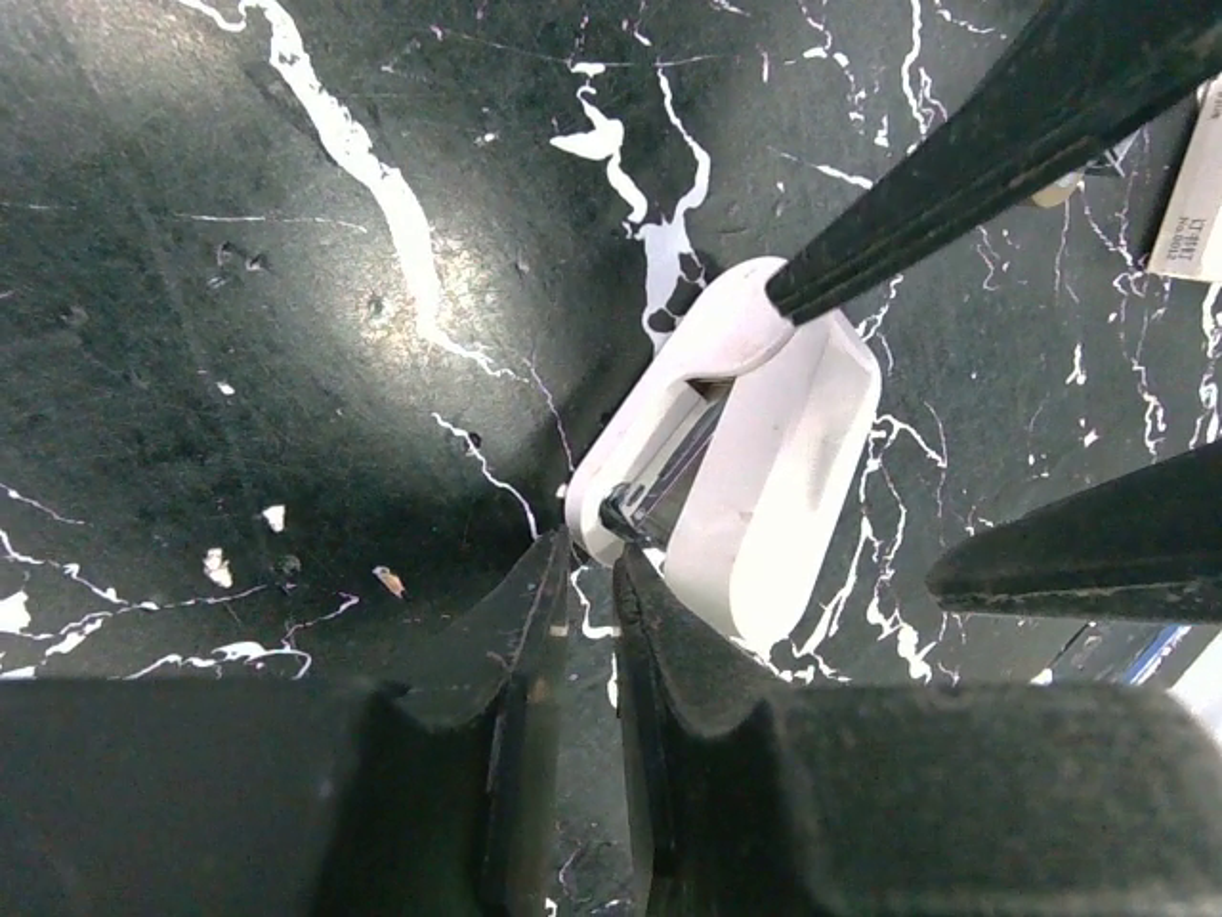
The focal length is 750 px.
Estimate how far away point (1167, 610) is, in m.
0.084
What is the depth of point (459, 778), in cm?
4.8
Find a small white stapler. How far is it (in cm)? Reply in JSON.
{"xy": [722, 467], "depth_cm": 12.4}
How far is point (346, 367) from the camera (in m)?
0.118
